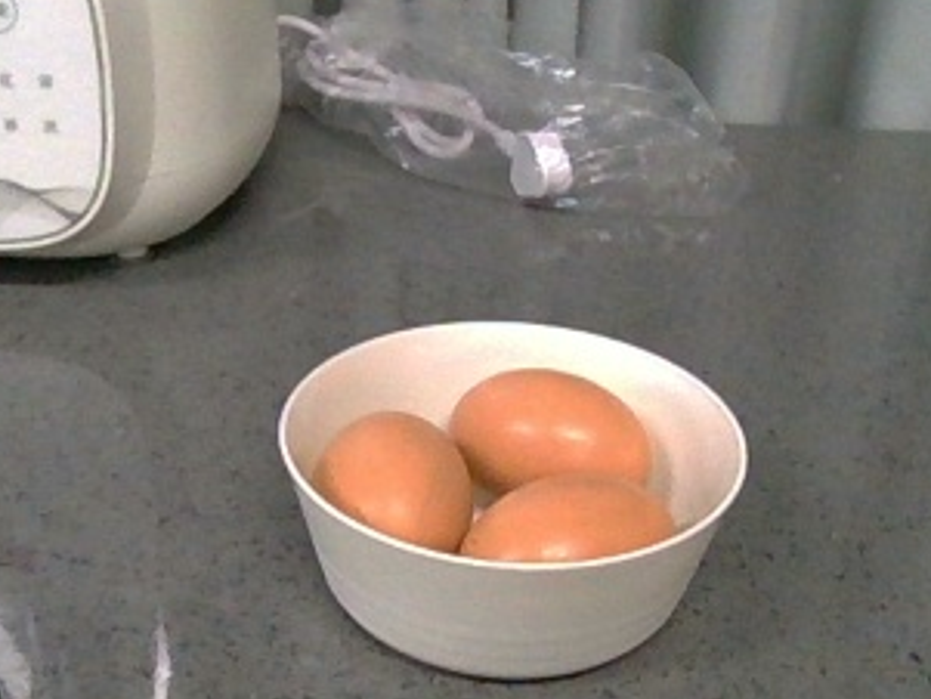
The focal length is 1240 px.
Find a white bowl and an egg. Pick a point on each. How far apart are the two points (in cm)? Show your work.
White bowl: pixel (487, 620), depth ≈ 28.2 cm
Egg: pixel (391, 474), depth ≈ 30.9 cm
Gap across the image ≈ 3.9 cm
Depth gap = 30.9 − 28.2 = 2.7 cm
Straight-line distance = √(gap across the image² + depth gap²) = √(3.9² + 2.7²) = 4.7 cm
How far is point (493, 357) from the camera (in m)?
0.36
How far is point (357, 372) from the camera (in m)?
0.35
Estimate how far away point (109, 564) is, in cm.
34.3
